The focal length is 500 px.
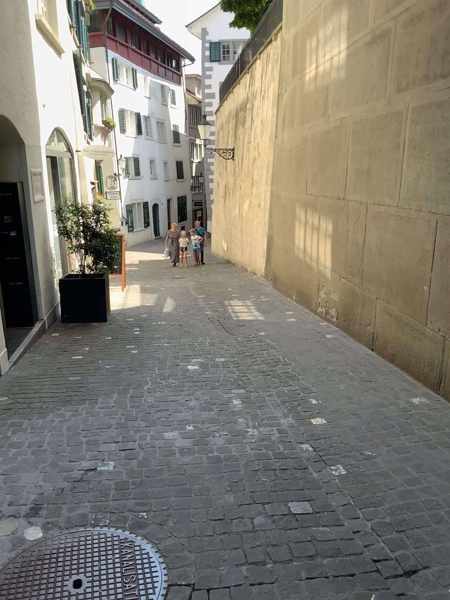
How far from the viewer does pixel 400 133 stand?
4309 millimetres

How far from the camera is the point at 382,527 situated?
238 cm

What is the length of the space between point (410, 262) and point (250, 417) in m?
1.88

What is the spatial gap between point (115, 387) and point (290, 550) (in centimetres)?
233

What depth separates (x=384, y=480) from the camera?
275 centimetres

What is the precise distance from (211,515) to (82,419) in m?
1.44

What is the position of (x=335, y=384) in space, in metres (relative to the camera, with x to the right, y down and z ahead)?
(0.92, 0.73, 4.22)

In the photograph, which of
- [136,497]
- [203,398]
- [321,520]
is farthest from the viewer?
[203,398]

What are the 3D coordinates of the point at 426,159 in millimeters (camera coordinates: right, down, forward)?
(1544, -1069, 3842)

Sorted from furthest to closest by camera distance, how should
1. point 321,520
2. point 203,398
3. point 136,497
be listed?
point 203,398 → point 136,497 → point 321,520

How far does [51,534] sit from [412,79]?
4.13 m

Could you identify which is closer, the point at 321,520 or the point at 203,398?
the point at 321,520

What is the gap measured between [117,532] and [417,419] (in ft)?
7.07

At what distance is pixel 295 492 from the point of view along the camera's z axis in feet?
8.79

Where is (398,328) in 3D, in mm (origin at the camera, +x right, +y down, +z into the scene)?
(1539, 267, 4453)

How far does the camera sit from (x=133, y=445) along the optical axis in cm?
316

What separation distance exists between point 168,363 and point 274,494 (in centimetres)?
234

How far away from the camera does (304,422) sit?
11.6 ft

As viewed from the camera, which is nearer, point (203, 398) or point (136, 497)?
point (136, 497)

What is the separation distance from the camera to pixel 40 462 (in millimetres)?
2961

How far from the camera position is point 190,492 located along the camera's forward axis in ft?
8.76

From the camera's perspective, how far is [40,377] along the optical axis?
14.4 feet

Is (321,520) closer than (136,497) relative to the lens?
Yes
